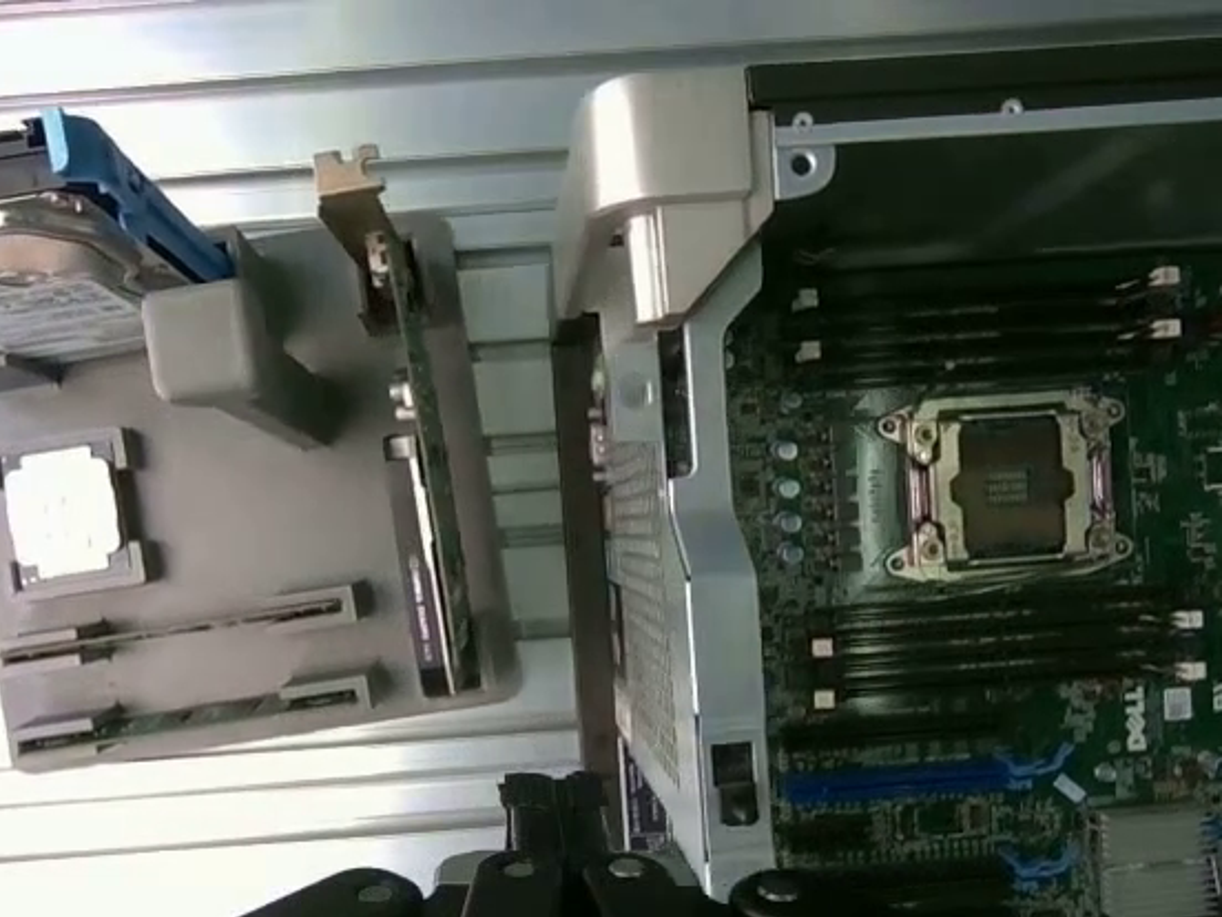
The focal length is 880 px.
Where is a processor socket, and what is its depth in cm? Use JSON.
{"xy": [1008, 470], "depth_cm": 35.6}
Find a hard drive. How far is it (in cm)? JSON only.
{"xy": [23, 242], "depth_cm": 22.9}
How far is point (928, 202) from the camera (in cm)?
27.6
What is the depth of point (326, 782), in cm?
36.9
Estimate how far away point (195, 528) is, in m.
0.358
